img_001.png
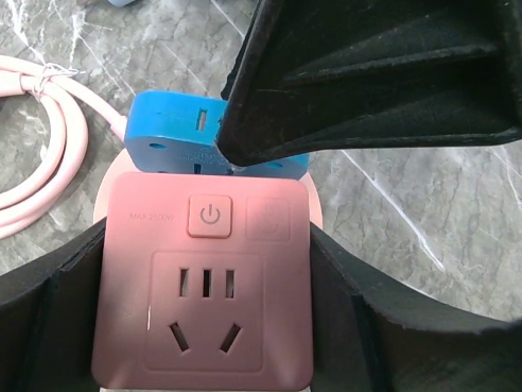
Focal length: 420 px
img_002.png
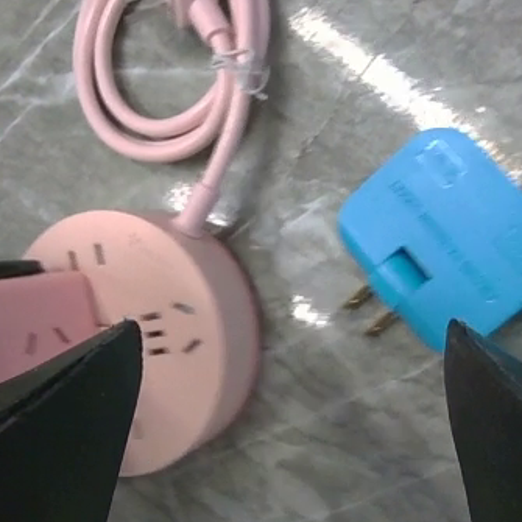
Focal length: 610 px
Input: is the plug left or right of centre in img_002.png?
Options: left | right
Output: right
